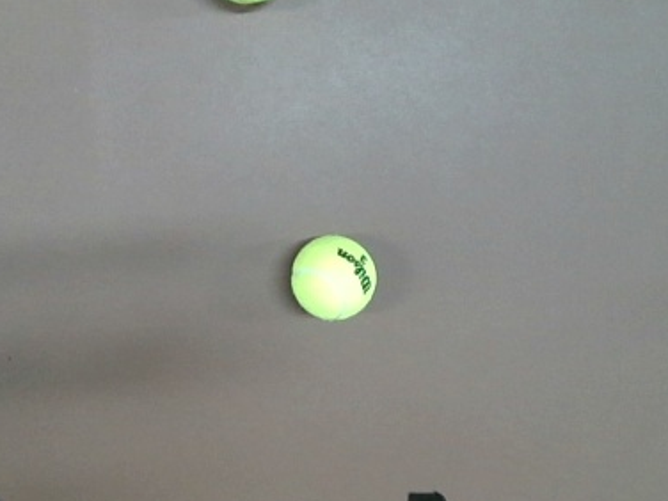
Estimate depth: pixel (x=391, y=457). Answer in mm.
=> 625 mm
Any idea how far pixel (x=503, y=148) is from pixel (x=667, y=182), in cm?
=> 14.5 cm
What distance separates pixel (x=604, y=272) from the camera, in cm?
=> 62.4 cm
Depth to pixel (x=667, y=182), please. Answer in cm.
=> 61.9 cm
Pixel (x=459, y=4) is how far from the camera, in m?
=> 0.571 m
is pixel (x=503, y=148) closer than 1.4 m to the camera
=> Yes
